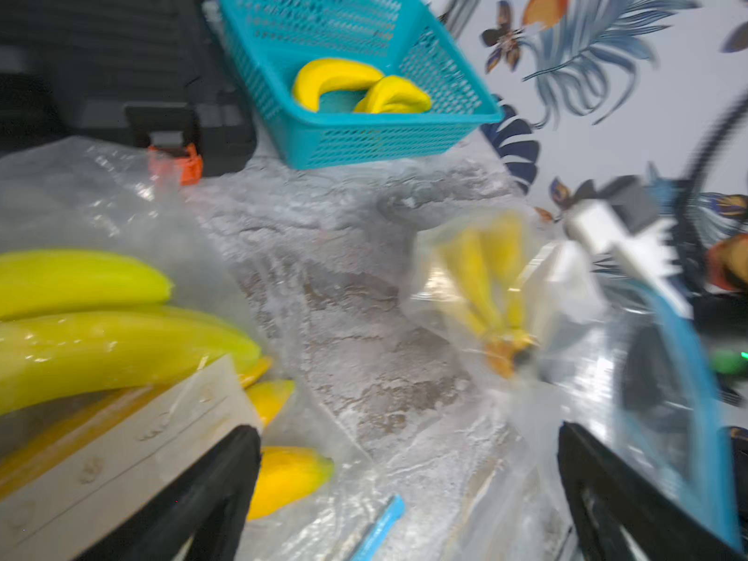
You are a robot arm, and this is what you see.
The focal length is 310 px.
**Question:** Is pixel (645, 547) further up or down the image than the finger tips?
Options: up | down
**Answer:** down

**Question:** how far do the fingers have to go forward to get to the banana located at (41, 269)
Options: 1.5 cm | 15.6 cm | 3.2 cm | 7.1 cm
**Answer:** 7.1 cm

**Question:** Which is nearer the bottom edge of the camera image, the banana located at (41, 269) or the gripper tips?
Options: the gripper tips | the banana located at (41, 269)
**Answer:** the gripper tips

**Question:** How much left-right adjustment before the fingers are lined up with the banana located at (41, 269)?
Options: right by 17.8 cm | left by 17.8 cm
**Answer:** left by 17.8 cm

